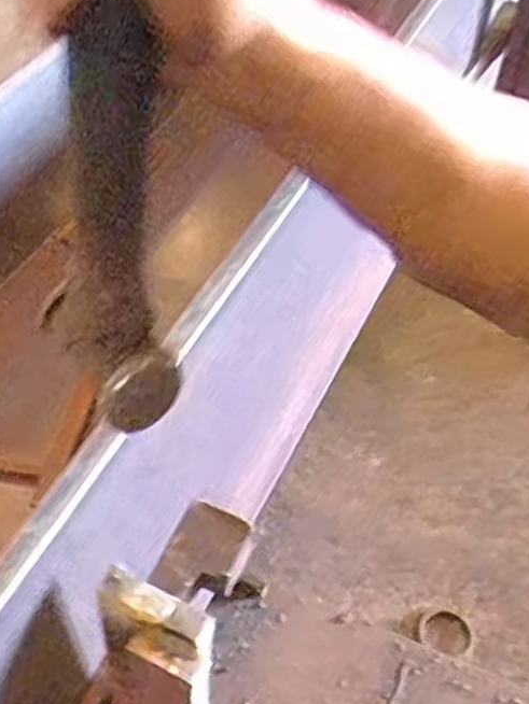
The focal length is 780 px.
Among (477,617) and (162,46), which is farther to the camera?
(477,617)

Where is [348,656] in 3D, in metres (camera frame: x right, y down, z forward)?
(0.121, 0.446, 1.135)

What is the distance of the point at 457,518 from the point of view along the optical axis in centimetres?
175.9

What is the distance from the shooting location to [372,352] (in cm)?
183.7

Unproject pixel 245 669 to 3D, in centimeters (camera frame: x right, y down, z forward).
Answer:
(-2.8, 46.1, 110.6)

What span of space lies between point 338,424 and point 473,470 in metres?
0.328

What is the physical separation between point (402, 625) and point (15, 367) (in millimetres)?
1133

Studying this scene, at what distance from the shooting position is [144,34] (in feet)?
0.882

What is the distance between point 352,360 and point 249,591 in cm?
78.0

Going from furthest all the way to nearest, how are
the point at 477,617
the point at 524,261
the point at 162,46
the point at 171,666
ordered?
1. the point at 477,617
2. the point at 171,666
3. the point at 524,261
4. the point at 162,46

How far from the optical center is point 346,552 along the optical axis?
5.514 ft

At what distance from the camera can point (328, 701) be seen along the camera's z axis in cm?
109.0

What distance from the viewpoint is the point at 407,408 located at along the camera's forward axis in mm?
1918

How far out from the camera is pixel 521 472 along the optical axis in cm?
190.4

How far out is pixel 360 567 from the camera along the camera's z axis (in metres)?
1.668

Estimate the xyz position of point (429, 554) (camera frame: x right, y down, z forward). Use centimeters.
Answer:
(34.5, 43.8, 171.0)

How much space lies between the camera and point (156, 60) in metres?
0.278

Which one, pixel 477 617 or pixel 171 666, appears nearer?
pixel 171 666

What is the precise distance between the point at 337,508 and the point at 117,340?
1.392m

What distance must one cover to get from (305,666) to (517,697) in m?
0.295

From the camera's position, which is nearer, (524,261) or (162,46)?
(162,46)

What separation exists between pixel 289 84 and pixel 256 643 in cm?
99.6

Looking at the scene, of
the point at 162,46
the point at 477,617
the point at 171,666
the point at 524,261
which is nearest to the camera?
the point at 162,46
